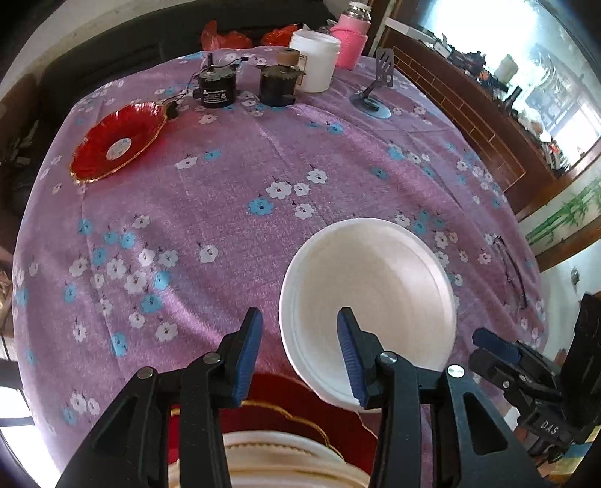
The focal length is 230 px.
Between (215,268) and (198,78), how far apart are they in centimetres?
28.9

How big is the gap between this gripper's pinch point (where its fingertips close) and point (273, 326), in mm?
70

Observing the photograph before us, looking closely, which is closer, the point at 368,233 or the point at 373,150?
the point at 368,233

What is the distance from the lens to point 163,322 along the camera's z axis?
0.17 meters

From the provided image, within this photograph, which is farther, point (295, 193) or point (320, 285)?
point (295, 193)

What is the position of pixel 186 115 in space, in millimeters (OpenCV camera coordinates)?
(-172, -209, 273)

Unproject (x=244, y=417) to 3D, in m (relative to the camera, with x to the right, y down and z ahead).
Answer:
(-0.042, 0.123, 0.136)

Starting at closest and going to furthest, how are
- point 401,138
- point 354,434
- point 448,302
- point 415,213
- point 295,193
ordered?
point 354,434, point 448,302, point 295,193, point 415,213, point 401,138

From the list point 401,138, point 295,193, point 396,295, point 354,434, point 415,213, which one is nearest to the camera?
point 354,434

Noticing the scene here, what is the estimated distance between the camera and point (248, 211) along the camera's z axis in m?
0.23

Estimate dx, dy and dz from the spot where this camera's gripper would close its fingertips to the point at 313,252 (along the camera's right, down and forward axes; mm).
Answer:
(10, -35, 38)

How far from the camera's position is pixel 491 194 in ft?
1.08

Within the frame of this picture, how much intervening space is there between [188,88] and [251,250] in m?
0.34

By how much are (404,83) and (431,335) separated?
612mm

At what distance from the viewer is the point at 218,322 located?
7.15 inches

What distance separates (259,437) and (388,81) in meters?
0.51

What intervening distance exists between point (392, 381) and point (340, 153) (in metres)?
0.28

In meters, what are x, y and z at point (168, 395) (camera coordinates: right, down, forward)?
(-0.047, 0.051, 0.061)

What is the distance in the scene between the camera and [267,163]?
0.844ft

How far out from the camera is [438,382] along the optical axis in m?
0.06

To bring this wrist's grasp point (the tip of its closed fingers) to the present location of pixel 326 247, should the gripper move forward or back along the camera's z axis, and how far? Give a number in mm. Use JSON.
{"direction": "forward", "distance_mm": 46}

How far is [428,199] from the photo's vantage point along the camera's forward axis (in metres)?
0.28

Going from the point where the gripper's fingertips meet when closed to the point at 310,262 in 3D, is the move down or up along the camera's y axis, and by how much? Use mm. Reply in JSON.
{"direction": "up", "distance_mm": 28}

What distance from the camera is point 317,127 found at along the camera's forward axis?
0.975ft

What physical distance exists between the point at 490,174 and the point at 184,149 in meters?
0.57

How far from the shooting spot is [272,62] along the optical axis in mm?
360

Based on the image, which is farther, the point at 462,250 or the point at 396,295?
the point at 462,250
